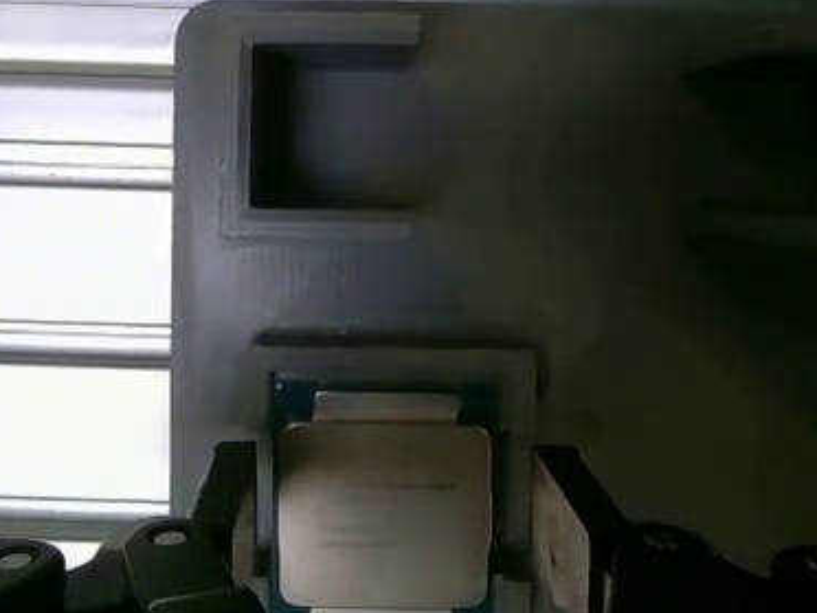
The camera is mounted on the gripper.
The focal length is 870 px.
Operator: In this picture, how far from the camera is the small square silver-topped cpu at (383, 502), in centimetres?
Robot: 17.2 centimetres.
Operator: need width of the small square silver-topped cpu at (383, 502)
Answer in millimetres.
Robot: 42 millimetres.
